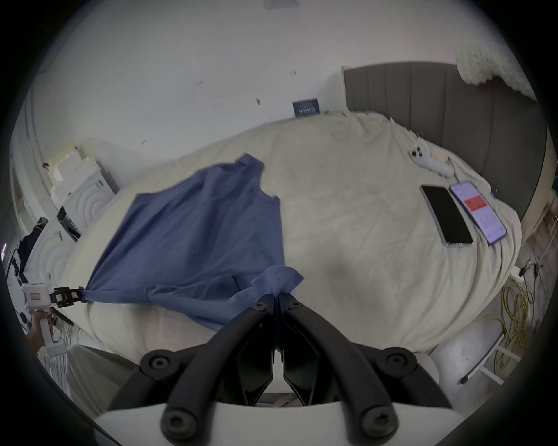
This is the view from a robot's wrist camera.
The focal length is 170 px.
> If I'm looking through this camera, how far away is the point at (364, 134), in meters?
Depth: 0.459 m.
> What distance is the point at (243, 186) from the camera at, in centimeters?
Maybe 37.8 cm.
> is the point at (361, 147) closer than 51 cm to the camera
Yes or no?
Yes
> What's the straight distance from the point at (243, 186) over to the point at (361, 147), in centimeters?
Around 34.0 cm, point to point.
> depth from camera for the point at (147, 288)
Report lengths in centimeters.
21.3 cm or so.
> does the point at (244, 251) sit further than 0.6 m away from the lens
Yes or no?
No
